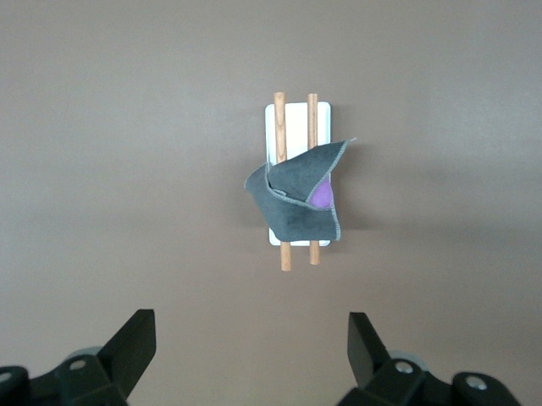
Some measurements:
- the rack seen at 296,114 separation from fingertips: 43.6 cm
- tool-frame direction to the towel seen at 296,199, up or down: up
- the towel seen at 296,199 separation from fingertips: 28.5 cm
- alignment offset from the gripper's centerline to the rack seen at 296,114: 4.8 cm right and 18.0 cm up
